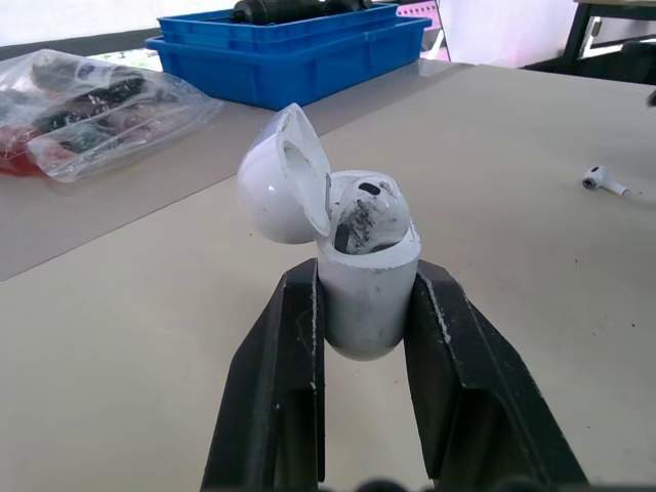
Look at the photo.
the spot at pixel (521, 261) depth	21.0 centimeters
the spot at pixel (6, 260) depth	21.4 centimeters
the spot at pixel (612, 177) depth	29.1 centimeters
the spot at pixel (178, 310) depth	18.3 centimeters
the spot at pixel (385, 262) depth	7.1 centimeters
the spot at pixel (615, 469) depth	12.3 centimeters
